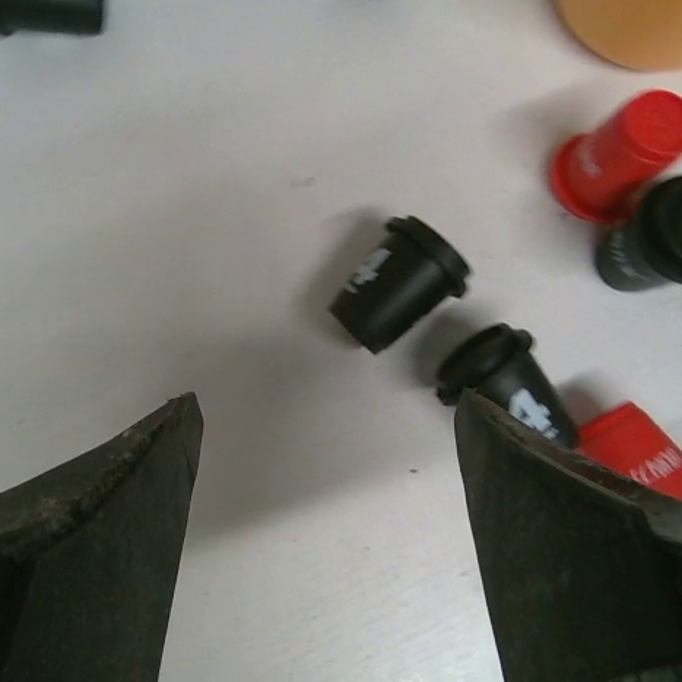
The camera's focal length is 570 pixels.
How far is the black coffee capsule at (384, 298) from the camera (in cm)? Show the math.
Actual span ~ 4.2 cm
Opposite edges: (350, 333), (443, 240)
Span in pixels = sqrt((443 - 350)**2 + (333 - 240)**2) = 132 px
Depth = focal length * actual span / span in pixels = 570 * 4.2 / 132 = 18.1 cm
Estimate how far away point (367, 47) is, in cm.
22.9
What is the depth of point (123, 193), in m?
0.217
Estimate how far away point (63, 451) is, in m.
0.199
